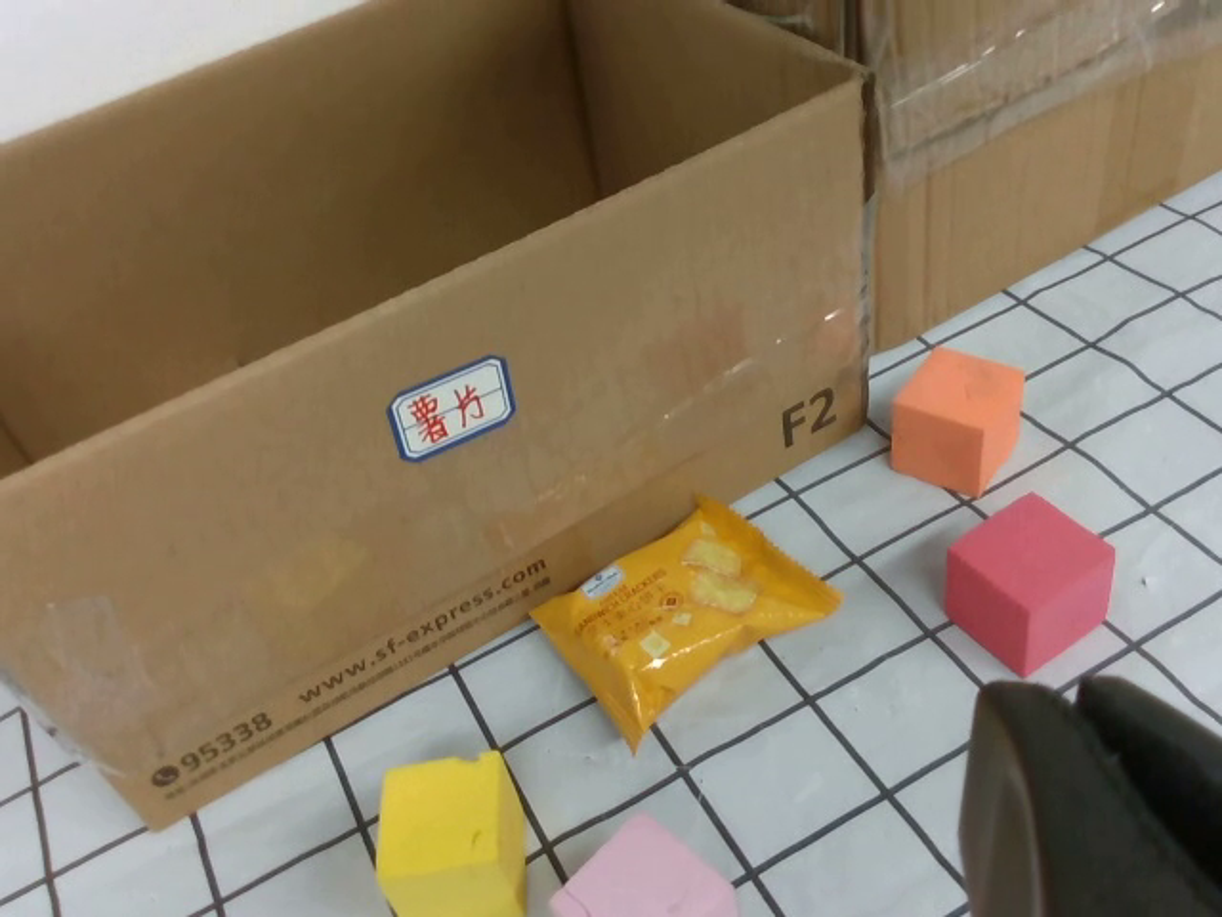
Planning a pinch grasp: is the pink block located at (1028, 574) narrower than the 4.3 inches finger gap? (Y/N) Y
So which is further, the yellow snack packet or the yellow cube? yellow snack packet
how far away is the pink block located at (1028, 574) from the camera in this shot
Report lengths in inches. 13.7
